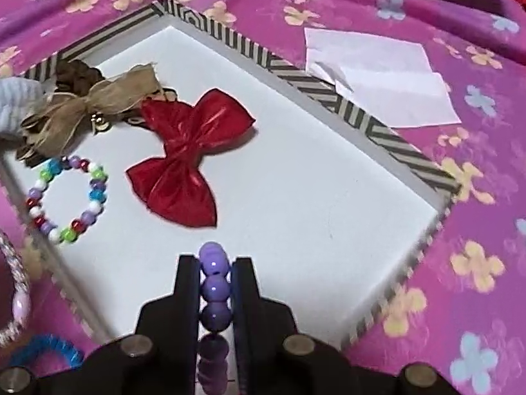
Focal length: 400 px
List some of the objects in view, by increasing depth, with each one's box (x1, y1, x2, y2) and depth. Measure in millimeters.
blue bracelet: [8, 334, 84, 369], 210 mm
red bow: [126, 89, 254, 227], 266 mm
brown bow hair tie: [17, 64, 163, 166], 288 mm
colorful beaded bracelet: [25, 155, 108, 244], 294 mm
white paper: [305, 28, 460, 129], 328 mm

